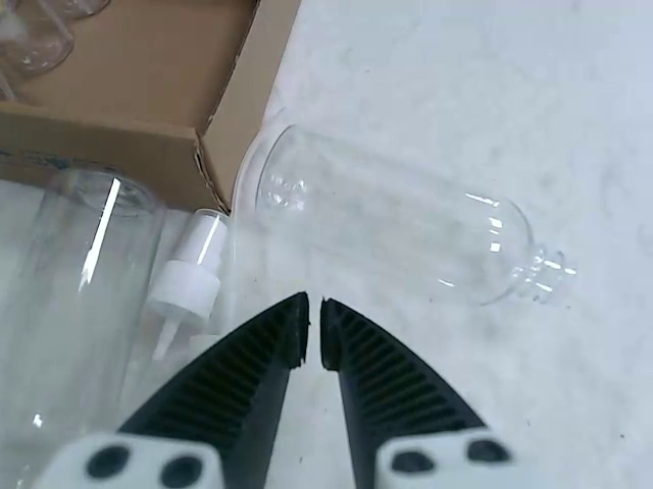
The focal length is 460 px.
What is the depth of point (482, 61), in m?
0.237
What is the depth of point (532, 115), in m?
0.221
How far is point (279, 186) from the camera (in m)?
0.199
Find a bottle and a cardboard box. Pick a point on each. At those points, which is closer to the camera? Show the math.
Bottle: pixel (365, 209), depth ≈ 19.5 cm
Cardboard box: pixel (157, 96), depth ≈ 23.3 cm
Depths: 19.5 < 23.3
Closer: bottle
